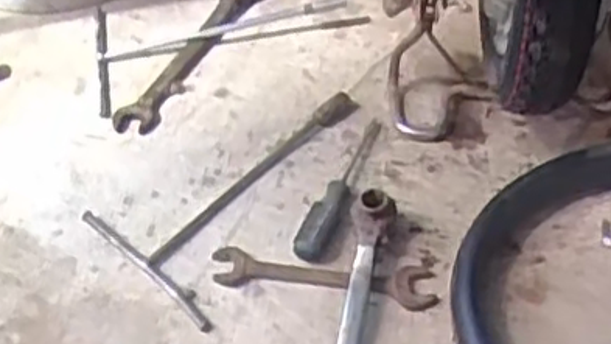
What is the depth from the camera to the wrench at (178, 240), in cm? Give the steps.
Edges: (347, 93), (162, 290)
True size parallel to the image plane ~ 26.2 cm
Size in the image = sqrt((347 - 162)**2 + (290 - 93)**2) = 270 px
Focal length ~ 960 px
Distance from the camera = focal length * true size / size in the image = 960 * 26.2 / 270 = 93.2 cm
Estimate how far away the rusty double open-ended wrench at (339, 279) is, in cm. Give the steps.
Edges: (213, 275), (439, 298)
True size parallel to the image plane ~ 20.1 cm
Size in the image = sqrt((439 - 213)**2 + (298 - 275)**2) = 227 px
Distance from the camera = focal length * true size / size in the image = 960 * 20.1 / 227 = 85.0 cm
